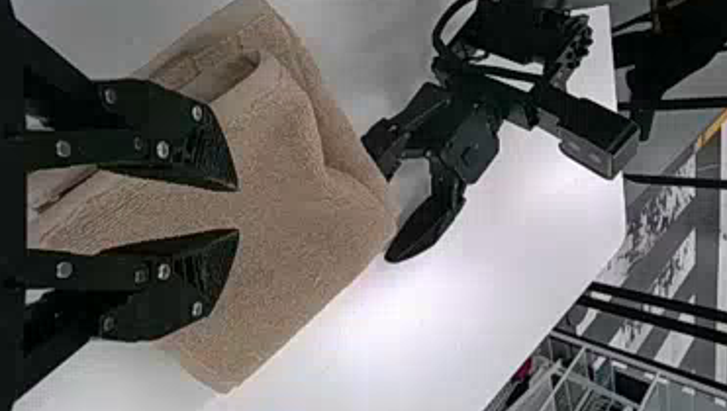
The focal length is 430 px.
For my depth test, please say which of the point at (549, 347) and the point at (698, 363) is the farther object. Answer: The point at (698, 363) is the more distant one.
Are the camera and the point at (336, 241) separated by more than 0.2 metres? (yes/no) Answer: Yes.
I need to know if the point at (191, 51) is closer than 0.5 metres to the camera. (yes/no) Answer: Yes.
